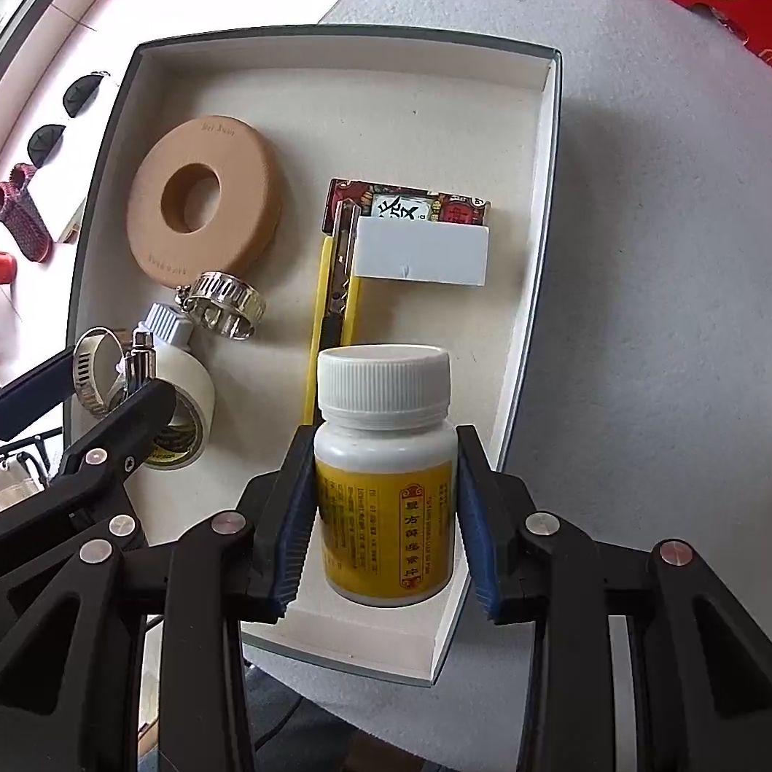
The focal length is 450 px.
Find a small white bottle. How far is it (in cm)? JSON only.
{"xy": [383, 444], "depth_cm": 9.2}
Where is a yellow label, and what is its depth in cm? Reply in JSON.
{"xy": [388, 526], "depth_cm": 9.1}
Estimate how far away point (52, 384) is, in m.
0.136
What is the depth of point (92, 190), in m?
0.178
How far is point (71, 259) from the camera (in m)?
0.842
